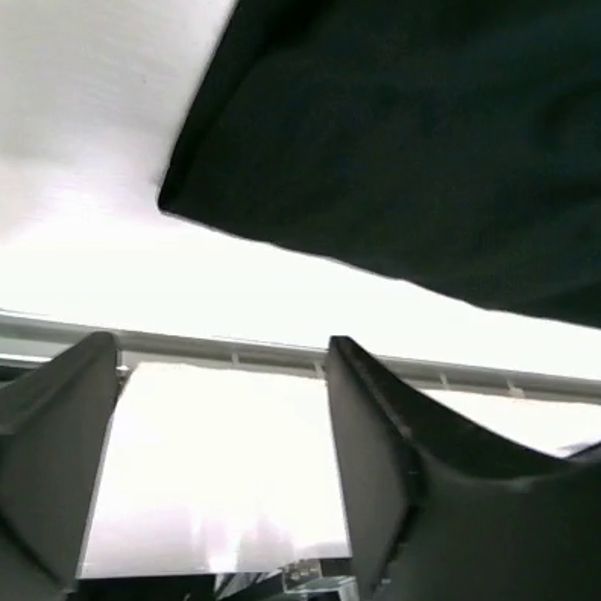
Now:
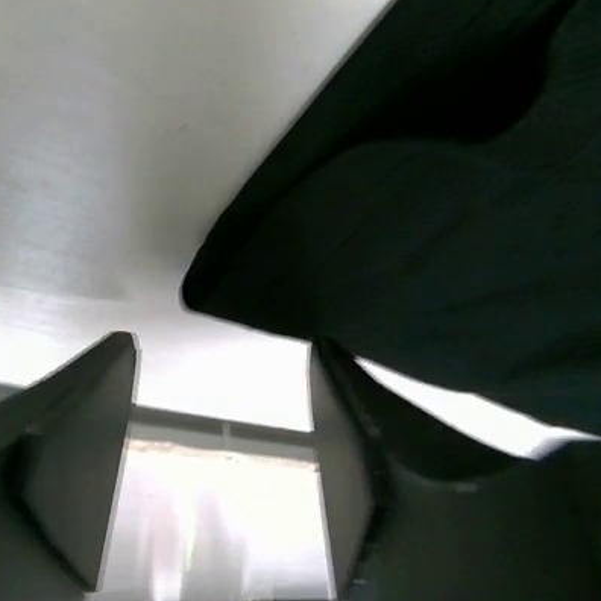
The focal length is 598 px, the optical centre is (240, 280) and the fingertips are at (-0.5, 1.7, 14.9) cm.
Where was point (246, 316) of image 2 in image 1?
[207, 216]
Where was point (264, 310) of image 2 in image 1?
[221, 210]
